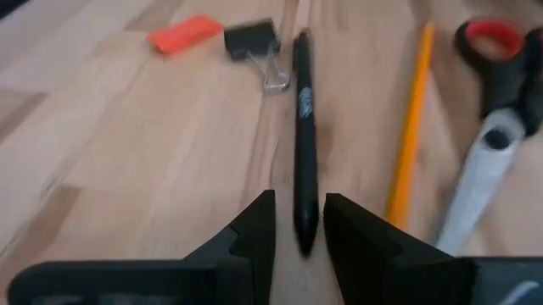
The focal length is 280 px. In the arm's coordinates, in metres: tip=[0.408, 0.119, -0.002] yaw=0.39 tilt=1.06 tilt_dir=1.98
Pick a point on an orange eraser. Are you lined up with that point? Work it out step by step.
Orange eraser: at (172, 39)
Where the gripper would land if lowered vertically: (303, 199)
Error right in the image ≈ -0.078 m
Error up in the image ≈ 0.114 m
Image right, in the arm's axes = (cos(yaw), sin(yaw)) = (cos(0.39), sin(0.39)) = (0.925, 0.380)
Image up, in the arm's axes = (-sin(yaw), cos(yaw)) = (-0.380, 0.925)
Move = error right × image right + error up × image up = -0.078 × (0.925, 0.380) + 0.114 × (-0.380, 0.925) = (-0.115, 0.076) m
Goal = tip + move = (0.408, 0.119) + (-0.115, 0.076) = (0.293, 0.195) m
Distance to move = √((-0.115)² + 0.076²) = 0.138 m
Lined up (within 0.02 m)? 0.138 ≥ 0.02, so no
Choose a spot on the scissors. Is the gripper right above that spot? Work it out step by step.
Scissors: at (510, 73)
Where the gripper would land if lowered vertically: (303, 199)
Error right in the image ≈ 0.115 m
Error up in the image ≈ 0.070 m
Image right, in the arm's axes = (cos(yaw), sin(yaw)) = (cos(0.39), sin(0.39)) = (0.925, 0.380)
Image up, in the arm's axes = (-sin(yaw), cos(yaw)) = (-0.380, 0.925)
Move = error right × image right + error up × image up = 0.115 × (0.925, 0.380) + 0.070 × (-0.380, 0.925) = (0.080, 0.108) m
Goal = tip + move = (0.408, 0.119) + (0.080, 0.108) = (0.488, 0.227) m
Distance to move = √(0.080² + 0.108²) = 0.134 m
Lined up (within 0.02 m)? 0.134 ≥ 0.02, so no
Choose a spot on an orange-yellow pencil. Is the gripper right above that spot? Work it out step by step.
Orange-yellow pencil: at (400, 191)
Where the gripper would land if lowered vertically: (303, 199)
Error right in the image ≈ 0.039 m
Error up in the image ≈ 0.003 m
Image right, in the arm's axes = (cos(yaw), sin(yaw)) = (cos(0.39), sin(0.39)) = (0.925, 0.380)
Image up, in the arm's axes = (-sin(yaw), cos(yaw)) = (-0.380, 0.925)
Move = error right × image right + error up × image up = 0.039 × (0.925, 0.380) + 0.003 × (-0.380, 0.925) = (0.035, 0.018) m
Goal = tip + move = (0.408, 0.119) + (0.035, 0.018) = (0.443, 0.137) m
Distance to move = √(0.035² + 0.018²) = 0.039 m
Lined up (within 0.02 m)? 0.039 ≥ 0.02, so no
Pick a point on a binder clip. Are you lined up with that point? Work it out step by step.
Binder clip: at (251, 39)
Where the gripper would land if lowered vertically: (303, 199)
Error right in the image ≈ -0.026 m
Error up in the image ≈ 0.107 m
Image right, in the arm's axes = (cos(yaw), sin(yaw)) = (cos(0.39), sin(0.39)) = (0.925, 0.380)
Image up, in the arm's axes = (-sin(yaw), cos(yaw)) = (-0.380, 0.925)
Move = error right × image right + error up × image up = -0.026 × (0.925, 0.380) + 0.107 × (-0.380, 0.925) = (-0.065, 0.089) m
Goal = tip + move = (0.408, 0.119) + (-0.065, 0.089) = (0.343, 0.208) m
Distance to move = √((-0.065)² + 0.089²) = 0.110 m
Lined up (within 0.02 m)? 0.110 ≥ 0.02, so no
